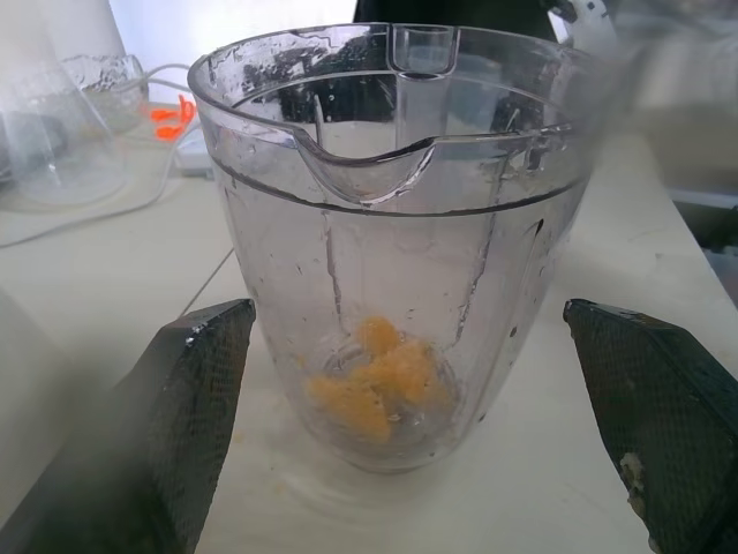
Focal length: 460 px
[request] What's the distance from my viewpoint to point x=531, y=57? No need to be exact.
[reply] Approximately 16 centimetres.
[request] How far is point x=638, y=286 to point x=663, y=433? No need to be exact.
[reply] My estimate is 30 centimetres.
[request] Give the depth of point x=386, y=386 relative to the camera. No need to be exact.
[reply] Somewhere near 16 centimetres.
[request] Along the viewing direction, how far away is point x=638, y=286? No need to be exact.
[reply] Maybe 33 centimetres.
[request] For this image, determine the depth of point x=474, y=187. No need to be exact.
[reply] About 9 centimetres from the camera.
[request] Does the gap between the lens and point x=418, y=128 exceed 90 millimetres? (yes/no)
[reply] yes
